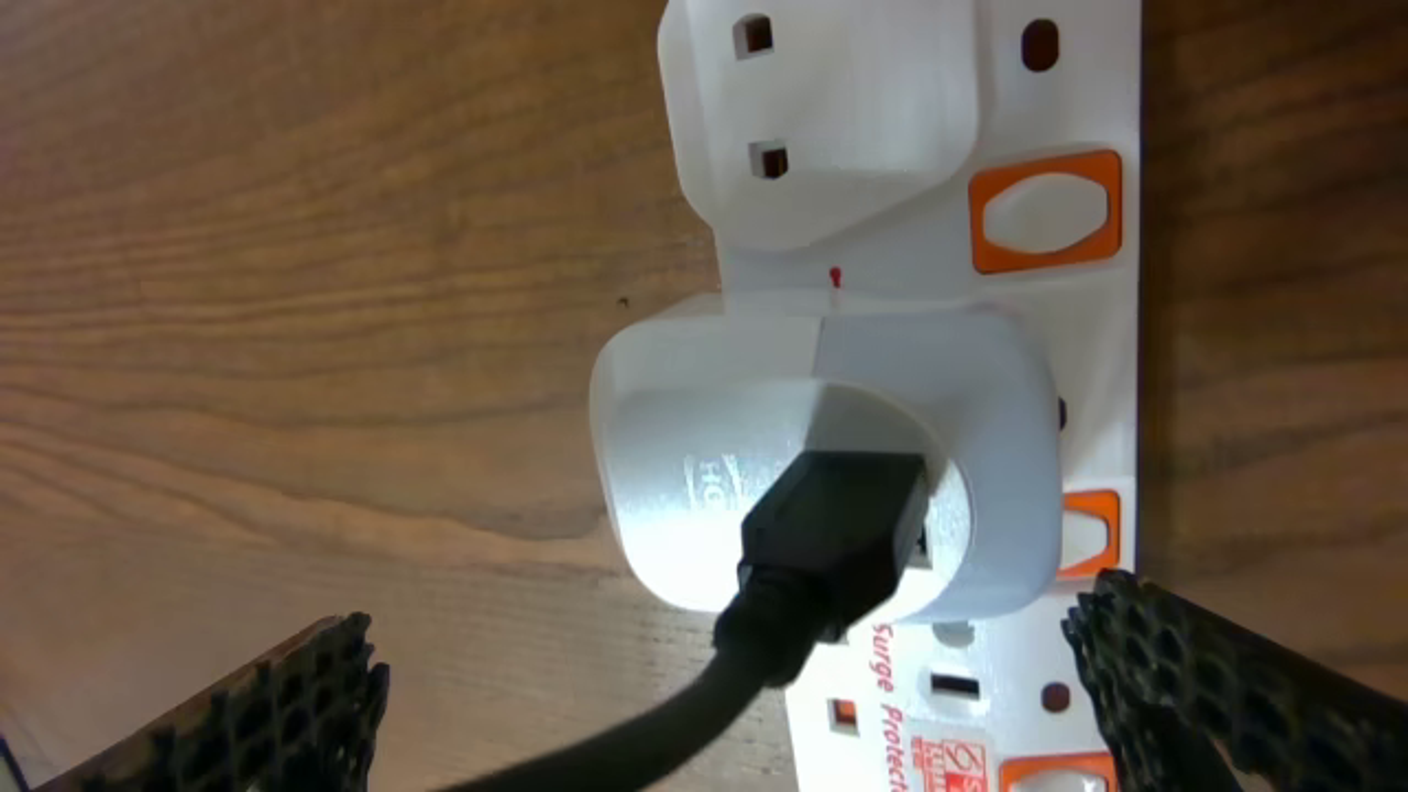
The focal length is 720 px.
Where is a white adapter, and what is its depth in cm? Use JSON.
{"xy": [907, 130], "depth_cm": 10.2}
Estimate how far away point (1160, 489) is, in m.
0.132
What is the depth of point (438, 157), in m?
0.173
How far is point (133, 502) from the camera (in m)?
0.288
